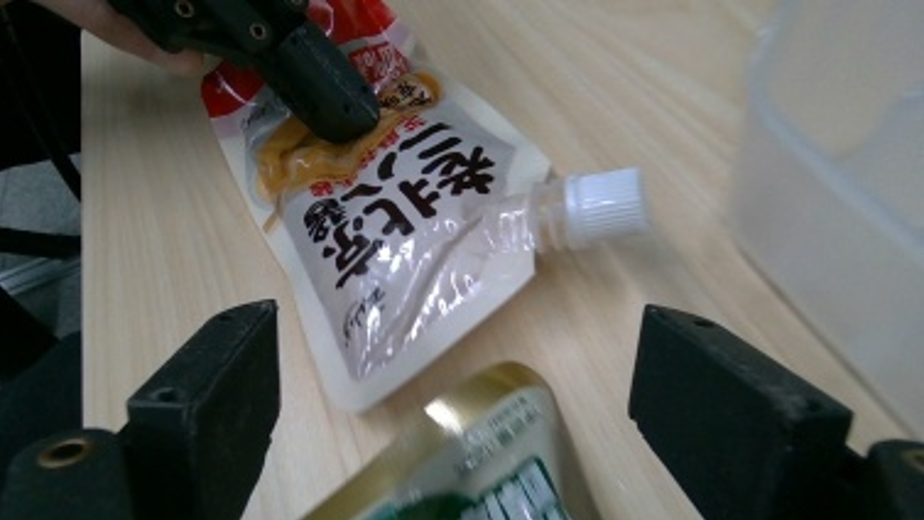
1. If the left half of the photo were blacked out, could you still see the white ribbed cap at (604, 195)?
yes
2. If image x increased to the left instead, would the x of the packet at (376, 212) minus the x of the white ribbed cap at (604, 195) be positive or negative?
positive
